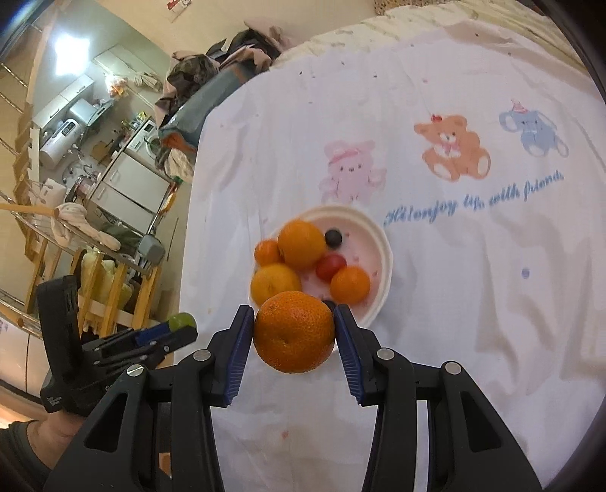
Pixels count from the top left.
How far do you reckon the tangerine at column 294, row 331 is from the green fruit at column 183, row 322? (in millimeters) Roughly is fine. approx. 157 mm
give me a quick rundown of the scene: A black two-finger gripper holds an orange fruit over a bed-like surface covered with a white sheet printed with cartoon animals. Below it is a pale plate with several orange fruits, a red one and small dark round ones. A second gripper is at the left, with a cluttered kitchen-like area behind it.
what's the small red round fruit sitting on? the light pink plate
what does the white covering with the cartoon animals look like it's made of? fabric
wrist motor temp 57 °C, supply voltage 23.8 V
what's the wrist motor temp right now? 57 °C
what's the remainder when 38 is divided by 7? 3
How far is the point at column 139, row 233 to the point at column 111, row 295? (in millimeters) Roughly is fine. approx. 996 mm
